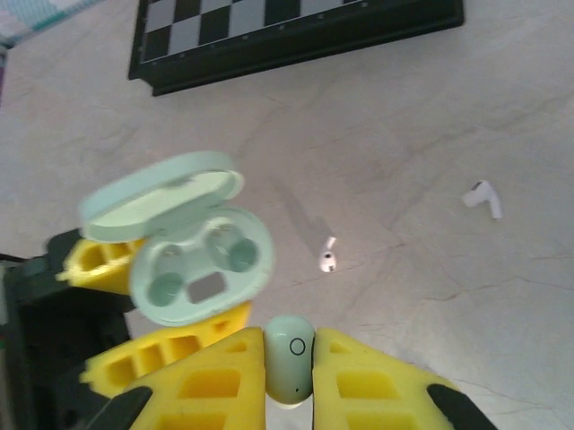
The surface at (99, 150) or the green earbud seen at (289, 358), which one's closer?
green earbud seen at (289, 358)
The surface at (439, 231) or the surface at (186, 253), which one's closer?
surface at (186, 253)
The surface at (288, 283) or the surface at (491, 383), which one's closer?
surface at (491, 383)
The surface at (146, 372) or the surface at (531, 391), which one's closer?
surface at (146, 372)
